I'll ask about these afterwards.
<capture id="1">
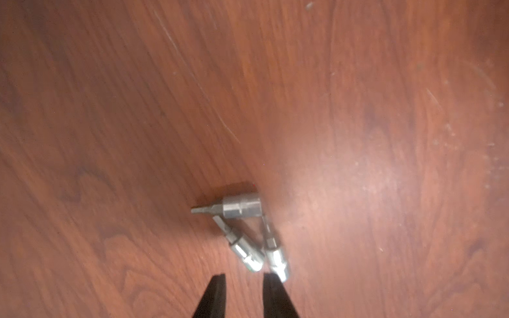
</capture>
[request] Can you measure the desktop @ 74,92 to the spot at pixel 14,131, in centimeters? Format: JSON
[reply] {"result_cm": 3.6}
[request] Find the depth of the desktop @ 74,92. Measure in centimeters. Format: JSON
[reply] {"result_cm": 9.1}
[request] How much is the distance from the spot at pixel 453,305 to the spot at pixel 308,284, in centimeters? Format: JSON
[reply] {"result_cm": 9.1}
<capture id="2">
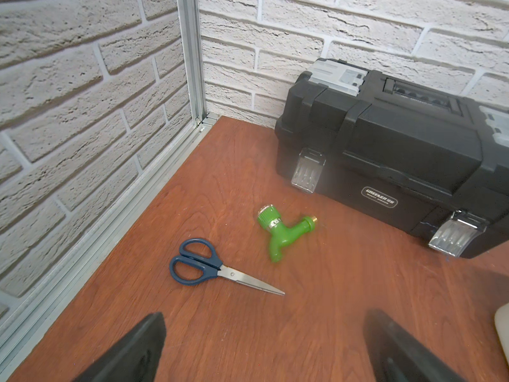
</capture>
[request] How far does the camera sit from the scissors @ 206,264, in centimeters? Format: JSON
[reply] {"result_cm": 31.1}
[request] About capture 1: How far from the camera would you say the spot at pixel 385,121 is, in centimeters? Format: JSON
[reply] {"result_cm": 10.1}
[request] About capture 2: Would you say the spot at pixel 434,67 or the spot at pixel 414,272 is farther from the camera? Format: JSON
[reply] {"result": "spot at pixel 434,67"}
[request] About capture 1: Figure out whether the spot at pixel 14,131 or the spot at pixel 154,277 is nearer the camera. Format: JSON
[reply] {"result": "spot at pixel 14,131"}
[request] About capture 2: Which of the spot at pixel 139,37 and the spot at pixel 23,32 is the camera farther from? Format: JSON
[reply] {"result": "spot at pixel 139,37"}
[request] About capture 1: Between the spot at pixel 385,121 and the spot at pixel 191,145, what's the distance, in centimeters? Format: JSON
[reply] {"result_cm": 8.9}
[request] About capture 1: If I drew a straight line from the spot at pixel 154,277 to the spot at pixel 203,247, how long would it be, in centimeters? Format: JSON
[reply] {"result_cm": 3.6}
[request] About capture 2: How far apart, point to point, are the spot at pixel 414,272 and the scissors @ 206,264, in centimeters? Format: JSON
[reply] {"result_cm": 33.6}
